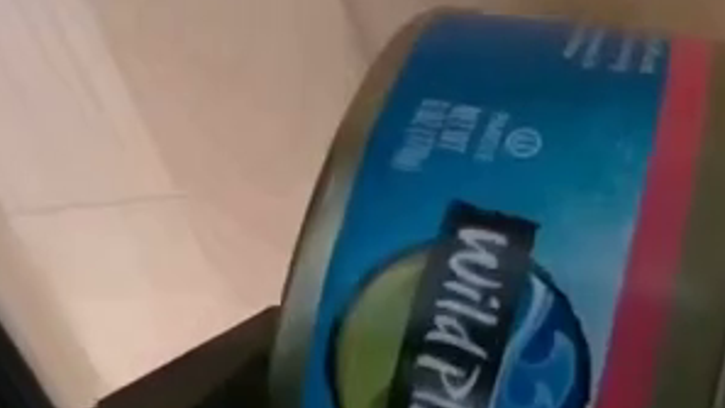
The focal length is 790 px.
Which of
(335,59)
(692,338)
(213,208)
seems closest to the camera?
(692,338)

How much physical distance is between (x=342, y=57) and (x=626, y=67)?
7.4cm

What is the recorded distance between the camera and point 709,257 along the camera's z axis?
7.1 centimetres

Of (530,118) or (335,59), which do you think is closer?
(530,118)

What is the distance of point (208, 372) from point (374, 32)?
7.9 cm

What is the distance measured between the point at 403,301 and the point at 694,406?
29mm

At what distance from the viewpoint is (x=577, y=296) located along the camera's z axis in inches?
2.84

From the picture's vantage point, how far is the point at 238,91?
15.9 cm

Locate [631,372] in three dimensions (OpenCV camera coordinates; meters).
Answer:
(0.025, 0.015, 0.070)

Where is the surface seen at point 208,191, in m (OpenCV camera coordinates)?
(-0.032, -0.003, 0.175)

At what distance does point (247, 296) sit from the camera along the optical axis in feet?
0.619

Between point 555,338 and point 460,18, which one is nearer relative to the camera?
point 555,338

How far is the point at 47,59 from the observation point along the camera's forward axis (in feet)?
0.557

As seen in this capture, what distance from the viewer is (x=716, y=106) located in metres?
0.077

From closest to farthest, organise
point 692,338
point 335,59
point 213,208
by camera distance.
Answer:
point 692,338
point 335,59
point 213,208

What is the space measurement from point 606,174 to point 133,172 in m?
0.127

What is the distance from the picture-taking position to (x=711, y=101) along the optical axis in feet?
0.253

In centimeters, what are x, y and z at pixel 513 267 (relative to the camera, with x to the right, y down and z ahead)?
(1.5, 0.6, 7.5)

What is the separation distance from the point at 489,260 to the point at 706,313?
0.021m

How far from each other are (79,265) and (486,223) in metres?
0.148

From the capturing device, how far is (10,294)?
214 mm

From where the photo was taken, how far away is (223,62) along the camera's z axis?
15.7 centimetres
